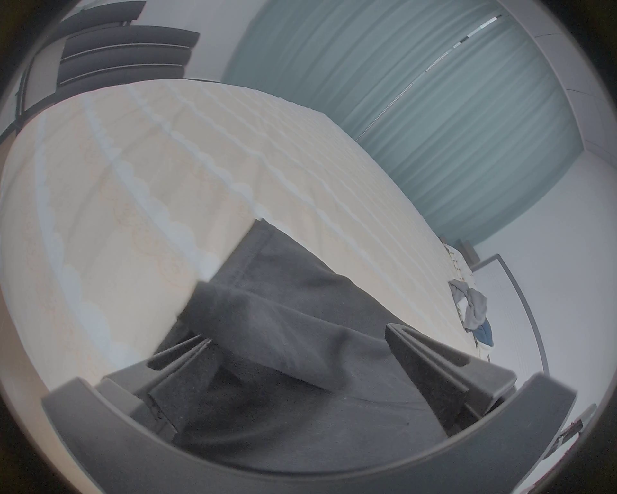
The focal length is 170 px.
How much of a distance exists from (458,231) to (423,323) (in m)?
1.874

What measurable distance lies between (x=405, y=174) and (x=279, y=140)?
1442mm

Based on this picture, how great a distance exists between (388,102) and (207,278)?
65.72 inches

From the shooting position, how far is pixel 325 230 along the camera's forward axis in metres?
0.213

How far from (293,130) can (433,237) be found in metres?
1.097

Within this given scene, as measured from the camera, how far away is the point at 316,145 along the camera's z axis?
1.316ft

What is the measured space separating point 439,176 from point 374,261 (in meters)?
1.592

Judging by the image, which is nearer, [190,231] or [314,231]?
[190,231]

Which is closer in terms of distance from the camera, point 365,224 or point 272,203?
point 272,203

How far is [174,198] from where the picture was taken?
0.109 metres

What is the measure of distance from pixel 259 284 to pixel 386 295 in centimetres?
18.8

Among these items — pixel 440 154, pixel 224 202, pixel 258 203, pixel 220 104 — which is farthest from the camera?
pixel 440 154

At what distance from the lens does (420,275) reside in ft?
1.217

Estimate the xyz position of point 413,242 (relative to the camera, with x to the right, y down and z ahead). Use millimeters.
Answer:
(346, -14, 489)

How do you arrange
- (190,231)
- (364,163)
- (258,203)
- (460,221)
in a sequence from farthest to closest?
(460,221) → (364,163) → (258,203) → (190,231)

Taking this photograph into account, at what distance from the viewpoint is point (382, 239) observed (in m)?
0.319

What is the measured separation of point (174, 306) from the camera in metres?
0.078

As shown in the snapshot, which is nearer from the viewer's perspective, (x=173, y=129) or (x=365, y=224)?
(x=173, y=129)

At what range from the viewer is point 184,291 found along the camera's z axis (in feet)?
0.282

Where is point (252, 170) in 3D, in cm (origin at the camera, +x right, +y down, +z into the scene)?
(-6.8, -9.4, 18.7)

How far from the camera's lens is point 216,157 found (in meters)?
0.161

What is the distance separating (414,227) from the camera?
63.2cm

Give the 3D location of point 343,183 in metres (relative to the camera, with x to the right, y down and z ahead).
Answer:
(0.079, -0.139, 0.351)
